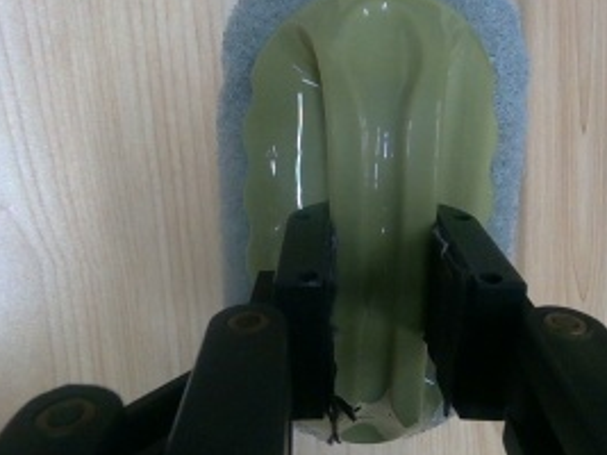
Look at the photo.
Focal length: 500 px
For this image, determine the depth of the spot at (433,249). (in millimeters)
92 millimeters

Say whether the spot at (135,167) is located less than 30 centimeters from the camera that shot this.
Yes

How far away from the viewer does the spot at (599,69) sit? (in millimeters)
265 millimeters

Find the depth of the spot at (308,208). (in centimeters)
10.0 centimeters

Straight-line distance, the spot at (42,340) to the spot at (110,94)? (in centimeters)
9.3 centimeters

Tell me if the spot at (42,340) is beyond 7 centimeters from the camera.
Yes

